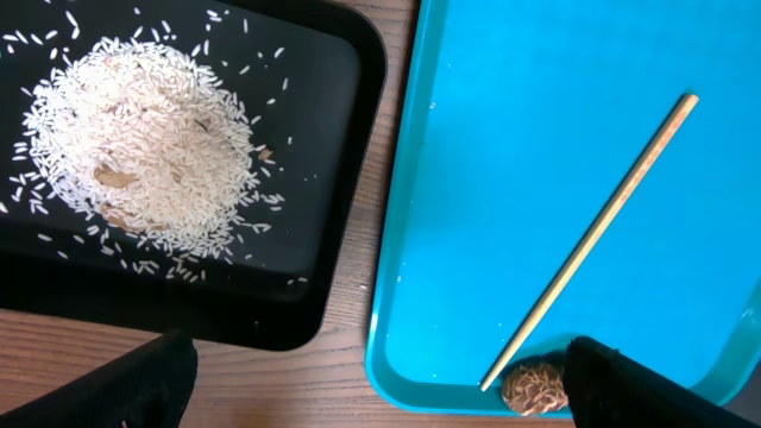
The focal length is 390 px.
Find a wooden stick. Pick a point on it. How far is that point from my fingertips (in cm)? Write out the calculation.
Where the fingertips would meet: at (378, 351), depth ≈ 9.5 cm
Wooden stick: at (687, 101), depth ≈ 23.0 cm
Forward = object depth − fingertip depth = 23.0 − 9.5 = 13.5 cm
Right of the fingertips ≈ 18.5 cm
Down from the fingertips ≈ -10.2 cm
Distance = √(forward² + right² + down²) = √(13.5² + 18.5² + (-10.2)²) = 25.1 cm
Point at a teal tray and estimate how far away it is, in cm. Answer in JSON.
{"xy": [551, 81], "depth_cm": 22.4}
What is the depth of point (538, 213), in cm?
25.1
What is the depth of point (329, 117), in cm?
21.9
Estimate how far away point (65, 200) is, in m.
0.220
